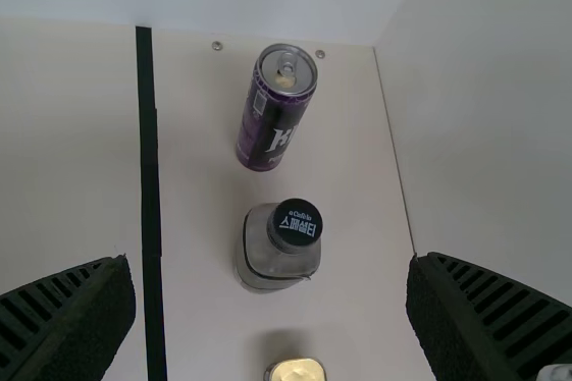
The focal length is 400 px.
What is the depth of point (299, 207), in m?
0.301
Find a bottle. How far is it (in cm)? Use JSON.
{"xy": [279, 245], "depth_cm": 29.7}
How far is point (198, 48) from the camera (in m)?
0.504
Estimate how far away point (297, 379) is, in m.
0.382
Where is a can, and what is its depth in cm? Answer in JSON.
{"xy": [283, 82], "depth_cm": 34.6}
